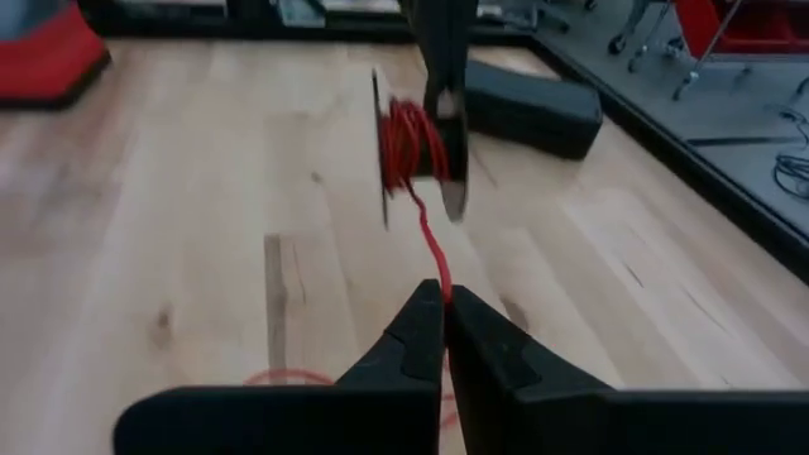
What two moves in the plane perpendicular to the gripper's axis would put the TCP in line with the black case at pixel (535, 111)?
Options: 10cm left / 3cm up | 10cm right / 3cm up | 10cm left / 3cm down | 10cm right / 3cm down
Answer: 10cm right / 3cm up
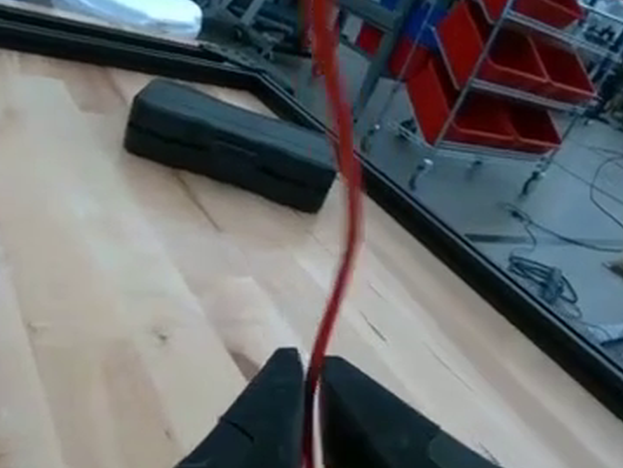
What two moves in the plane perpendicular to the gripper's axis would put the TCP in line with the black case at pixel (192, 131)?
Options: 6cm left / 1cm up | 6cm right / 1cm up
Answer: 6cm left / 1cm up
